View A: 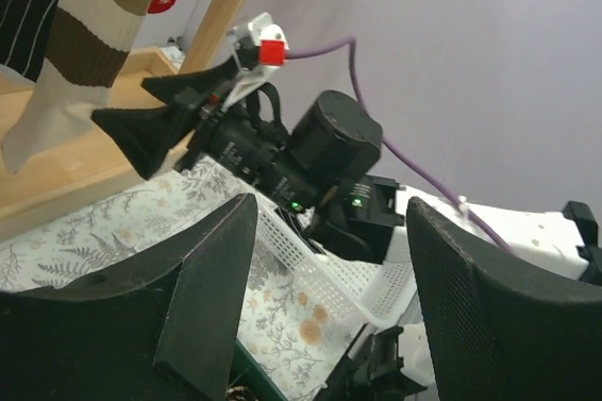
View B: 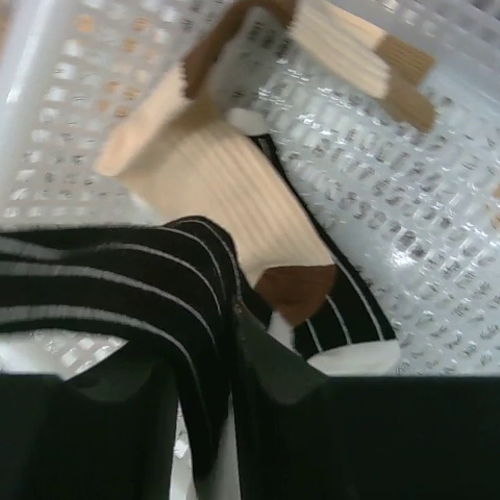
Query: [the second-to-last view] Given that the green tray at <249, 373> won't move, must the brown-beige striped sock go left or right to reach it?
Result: right
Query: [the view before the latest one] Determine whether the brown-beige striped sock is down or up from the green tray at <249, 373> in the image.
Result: up
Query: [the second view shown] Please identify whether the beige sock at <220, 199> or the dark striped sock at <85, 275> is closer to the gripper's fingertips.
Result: dark striped sock
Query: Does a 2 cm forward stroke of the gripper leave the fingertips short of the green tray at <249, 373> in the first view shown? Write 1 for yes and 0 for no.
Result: 1
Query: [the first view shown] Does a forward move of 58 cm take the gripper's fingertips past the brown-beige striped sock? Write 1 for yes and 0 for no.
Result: 1
